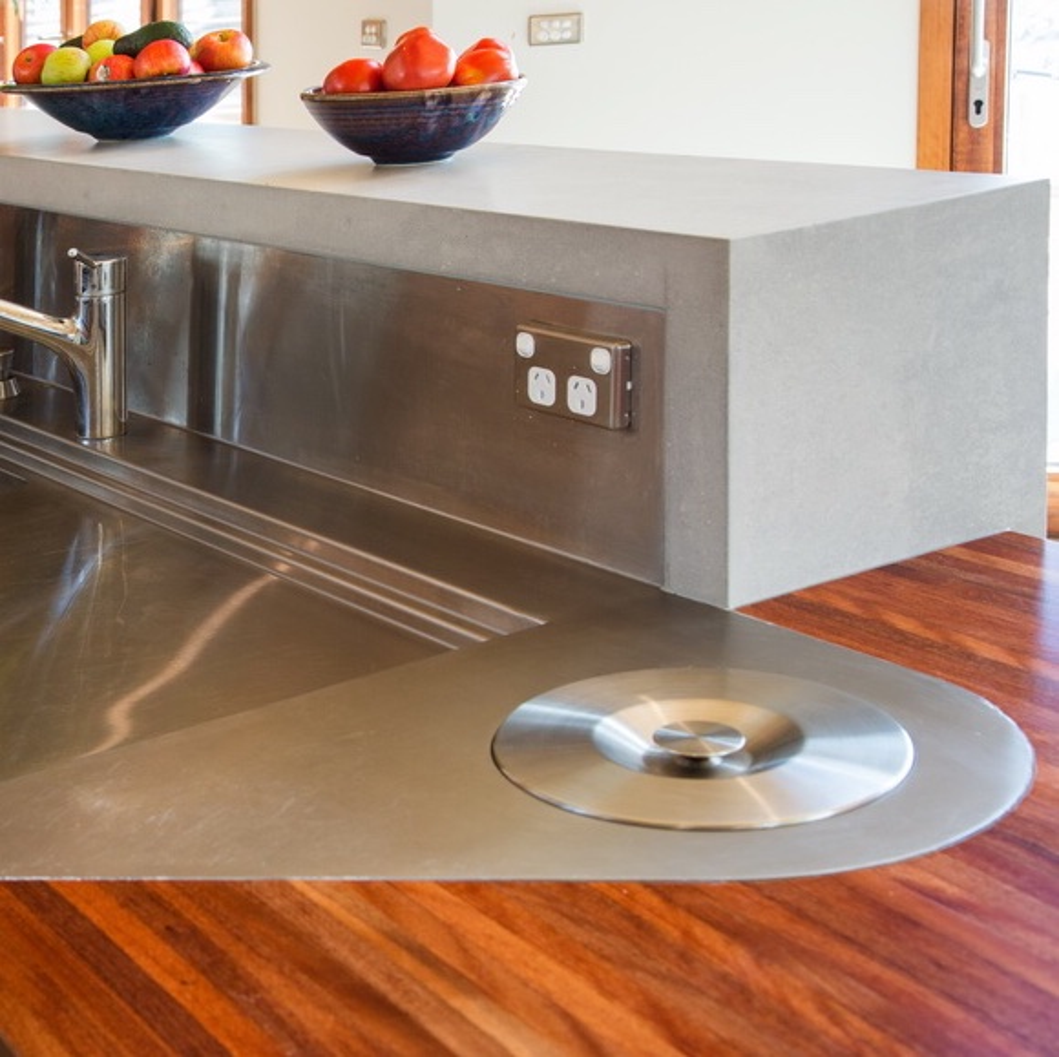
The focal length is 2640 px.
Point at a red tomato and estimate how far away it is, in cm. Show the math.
Position in the image: (419, 62)
Edge pixels: (382, 75), (453, 52)
Apparent span = sqrt((453 - 382)^2 + (75 - 52)^2) = 75 px
True span: about 7.4 cm
Distance = focal length * true span / apparent span = 2640 * 7.4 / 75 = 260.5 cm
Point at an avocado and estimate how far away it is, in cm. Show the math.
Position in the image: (152, 35)
Edge pixels: (114, 44), (187, 30)
Apparent span = sqrt((187 - 114)^2 + (44 - 30)^2) = 74 px
True span: about 8.6 cm
Distance = focal length * true span / apparent span = 2640 * 8.6 / 74 = 306.8 cm
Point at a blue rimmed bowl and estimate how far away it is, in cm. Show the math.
Position in the image: (413, 119)
Edge pixels: (320, 126), (517, 97)
Apparent span = sqrt((517 - 320)^2 + (126 - 97)^2) = 199 px
True span: about 20.0 cm
Distance = focal length * true span / apparent span = 2640 * 20.0 / 199 = 265.3 cm
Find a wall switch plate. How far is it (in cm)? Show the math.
Position in the image: (574, 375)
Edge pixels: (515, 349), (630, 398)
Apparent span = sqrt((630 - 515)^2 + (398 - 349)^2) = 125 px
True span: about 10.8 cm
Distance = focal length * true span / apparent span = 2640 * 10.8 / 125 = 228.1 cm
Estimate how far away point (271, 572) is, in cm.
252.7
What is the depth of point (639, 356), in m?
2.207
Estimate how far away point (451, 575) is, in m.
2.346
